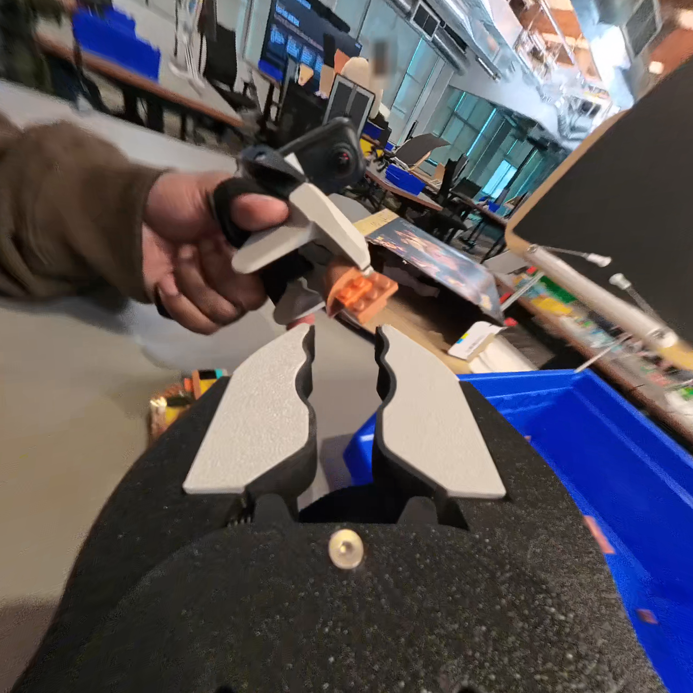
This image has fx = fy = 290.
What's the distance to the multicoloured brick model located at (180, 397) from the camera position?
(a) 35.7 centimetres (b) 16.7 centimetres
(b)

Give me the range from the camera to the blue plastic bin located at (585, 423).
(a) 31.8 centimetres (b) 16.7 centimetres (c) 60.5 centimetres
(a)

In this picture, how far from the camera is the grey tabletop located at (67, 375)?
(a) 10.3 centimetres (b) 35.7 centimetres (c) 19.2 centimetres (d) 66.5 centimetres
(c)

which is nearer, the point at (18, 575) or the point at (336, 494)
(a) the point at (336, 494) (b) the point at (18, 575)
(b)

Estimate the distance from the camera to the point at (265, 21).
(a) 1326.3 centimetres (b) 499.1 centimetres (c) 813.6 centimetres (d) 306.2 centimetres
(b)

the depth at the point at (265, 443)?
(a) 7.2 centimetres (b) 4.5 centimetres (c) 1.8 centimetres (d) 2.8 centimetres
(a)

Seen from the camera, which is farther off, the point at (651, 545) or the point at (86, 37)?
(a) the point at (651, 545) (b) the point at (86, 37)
(b)

